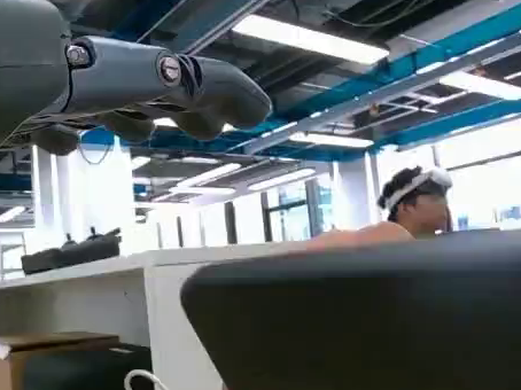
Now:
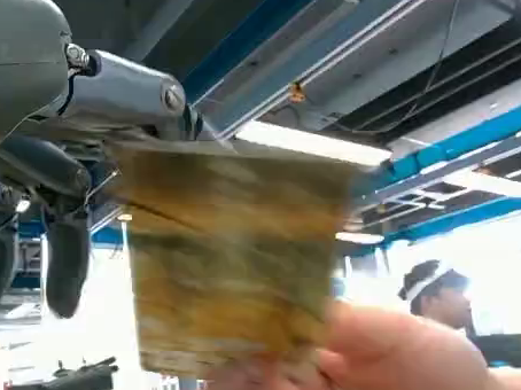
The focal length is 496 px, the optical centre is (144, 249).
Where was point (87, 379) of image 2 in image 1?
[97, 244]
